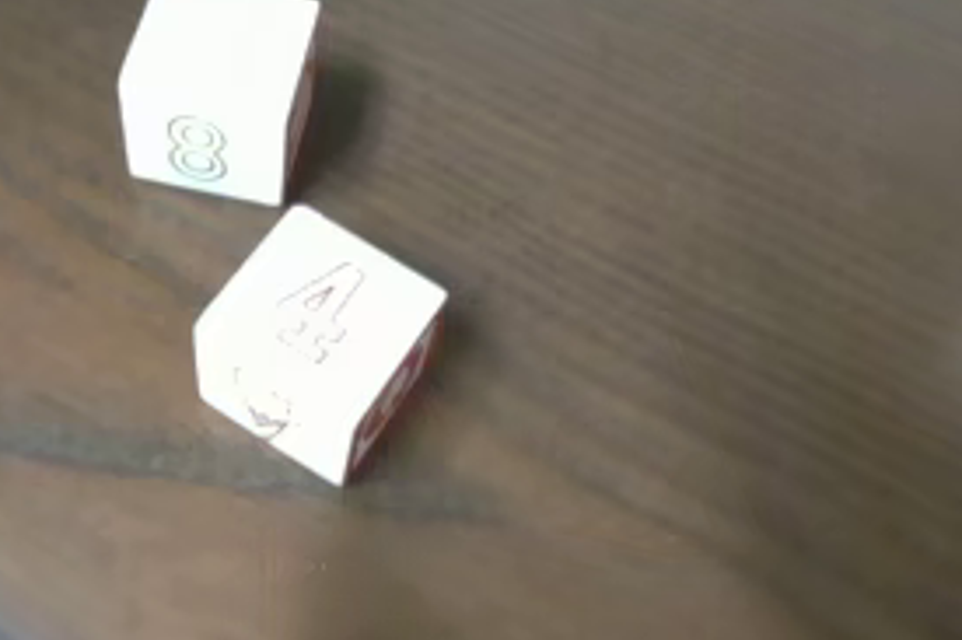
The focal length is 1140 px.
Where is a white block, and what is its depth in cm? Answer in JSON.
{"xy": [316, 333], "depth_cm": 17.5}
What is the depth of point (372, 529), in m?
0.193
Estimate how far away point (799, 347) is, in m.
0.223
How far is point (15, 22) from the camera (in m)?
0.236
